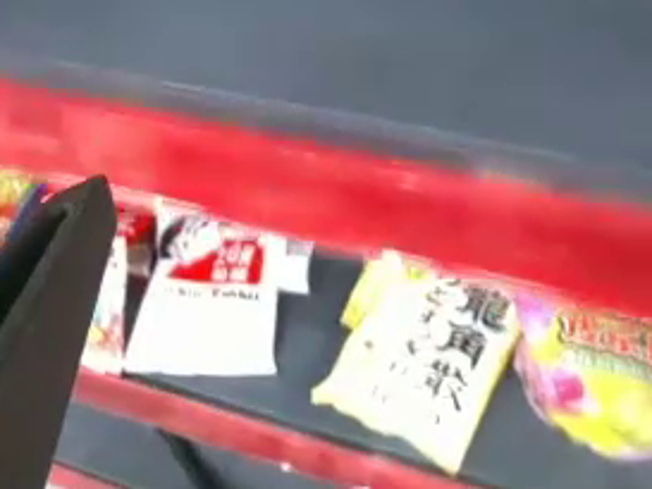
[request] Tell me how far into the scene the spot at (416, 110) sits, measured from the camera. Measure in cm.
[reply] about 25.8 cm
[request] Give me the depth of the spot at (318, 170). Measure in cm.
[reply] about 26.5 cm
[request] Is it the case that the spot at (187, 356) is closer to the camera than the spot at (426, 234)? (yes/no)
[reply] no
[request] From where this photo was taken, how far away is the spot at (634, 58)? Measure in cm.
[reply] about 25.6 cm
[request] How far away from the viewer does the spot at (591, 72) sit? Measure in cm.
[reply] about 25.6 cm
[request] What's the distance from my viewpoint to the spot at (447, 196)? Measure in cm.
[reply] about 25.0 cm
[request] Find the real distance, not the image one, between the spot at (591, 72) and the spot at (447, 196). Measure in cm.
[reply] about 6.4 cm
